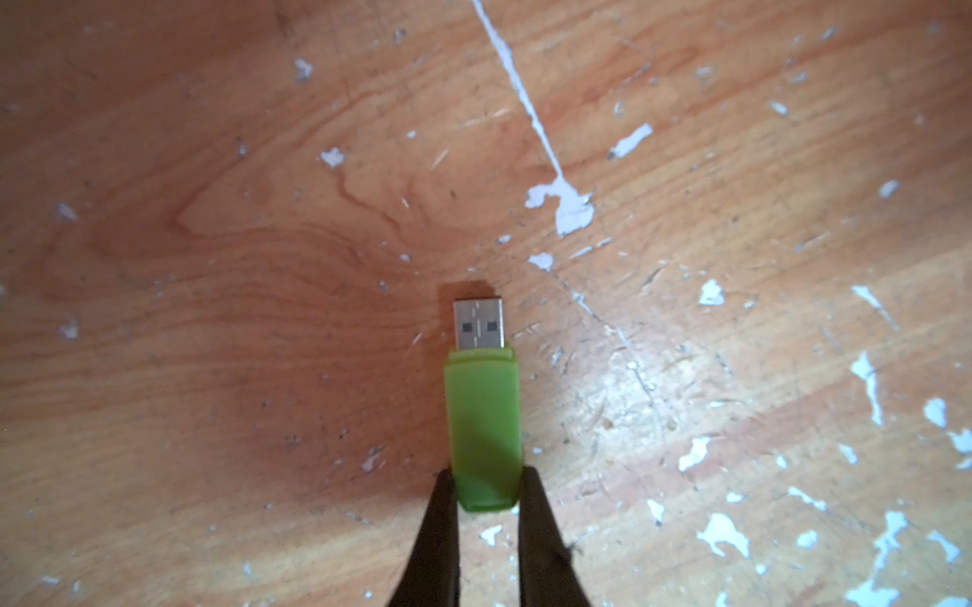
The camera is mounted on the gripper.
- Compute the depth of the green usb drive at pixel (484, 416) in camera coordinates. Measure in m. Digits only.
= 0.087
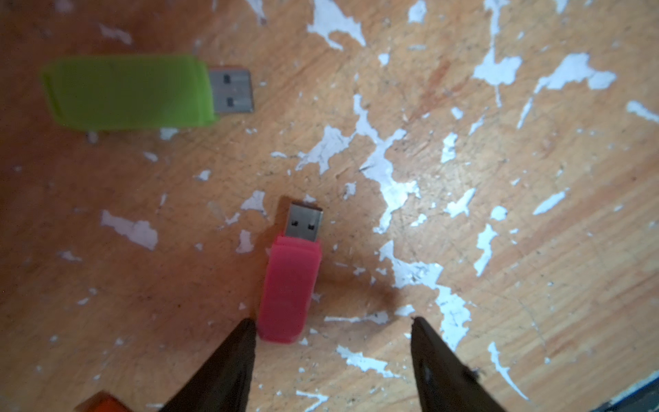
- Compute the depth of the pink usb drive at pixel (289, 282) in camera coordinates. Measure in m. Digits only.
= 0.083
